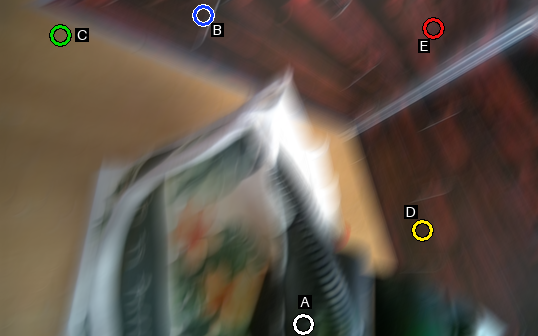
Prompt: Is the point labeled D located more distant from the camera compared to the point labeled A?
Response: yes

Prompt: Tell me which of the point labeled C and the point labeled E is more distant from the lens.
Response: The point labeled E sits farther back.

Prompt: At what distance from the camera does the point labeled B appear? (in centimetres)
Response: Somewhere near 38.0 cm.

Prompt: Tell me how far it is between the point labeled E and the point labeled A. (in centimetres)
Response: Estimated: 70.8 cm.

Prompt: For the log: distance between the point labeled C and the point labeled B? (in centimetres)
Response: I'd say 23.6 cm.

